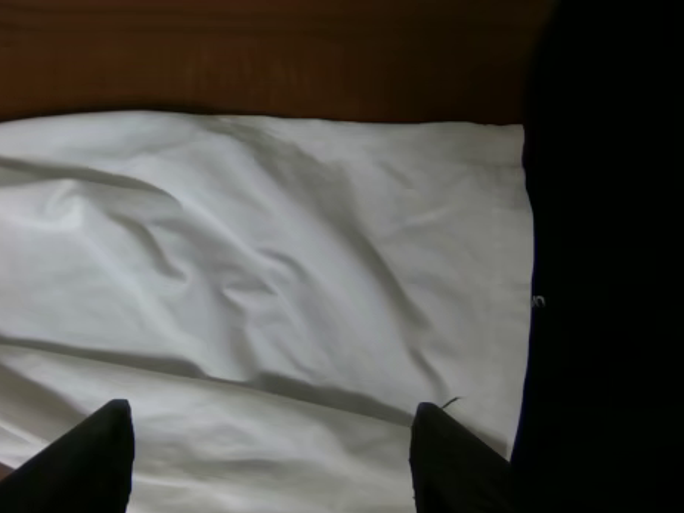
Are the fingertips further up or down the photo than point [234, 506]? In the photo, the fingertips appear further up.
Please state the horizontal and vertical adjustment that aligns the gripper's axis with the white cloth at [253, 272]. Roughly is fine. Left: 1 inch and down: 2 inches.
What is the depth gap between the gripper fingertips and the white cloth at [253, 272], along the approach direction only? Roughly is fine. 7 inches.
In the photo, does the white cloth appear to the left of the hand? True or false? True.
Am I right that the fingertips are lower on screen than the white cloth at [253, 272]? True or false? True.
